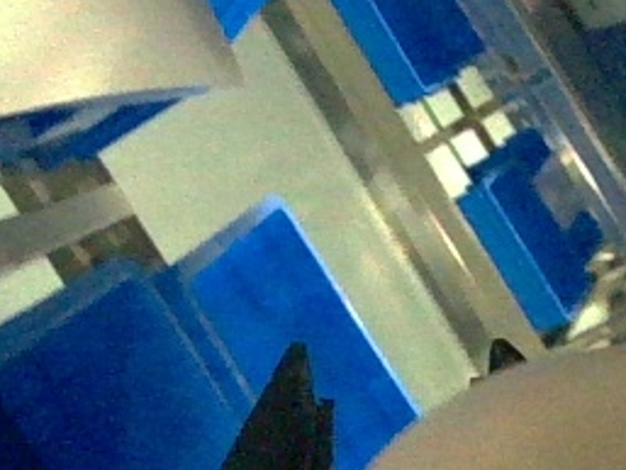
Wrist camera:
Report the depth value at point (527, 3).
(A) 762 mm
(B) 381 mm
A

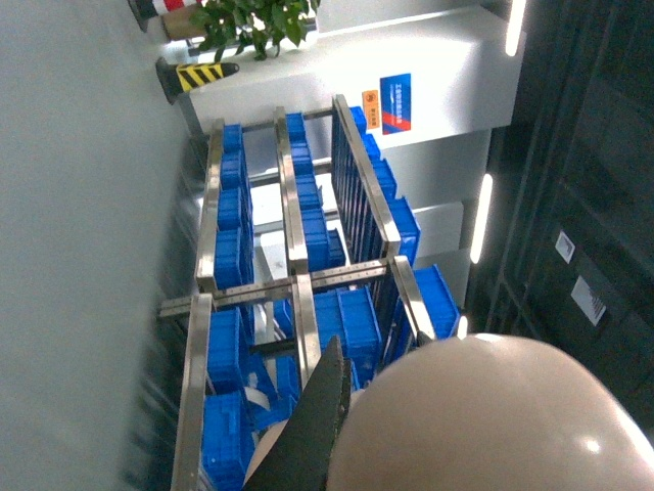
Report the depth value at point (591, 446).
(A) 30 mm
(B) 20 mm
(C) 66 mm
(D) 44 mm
C

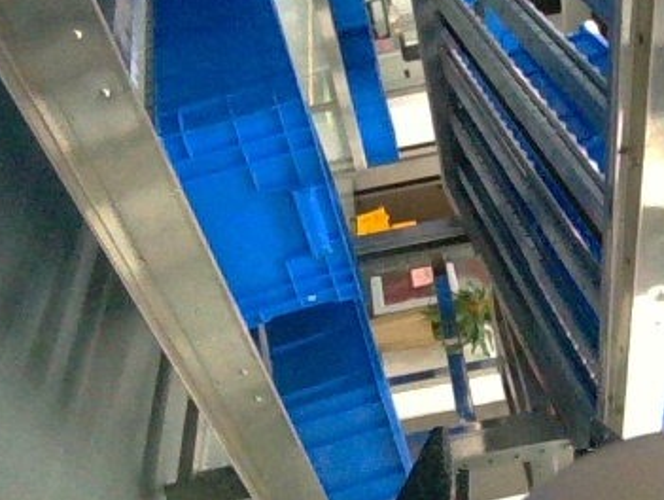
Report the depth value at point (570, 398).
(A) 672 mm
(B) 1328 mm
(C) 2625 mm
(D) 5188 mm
B

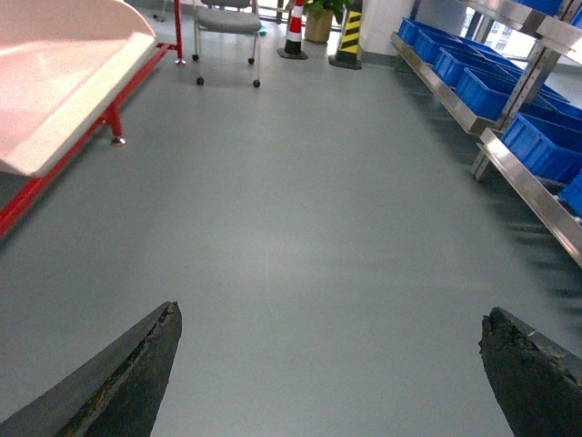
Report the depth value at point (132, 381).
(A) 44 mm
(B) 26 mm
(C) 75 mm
C

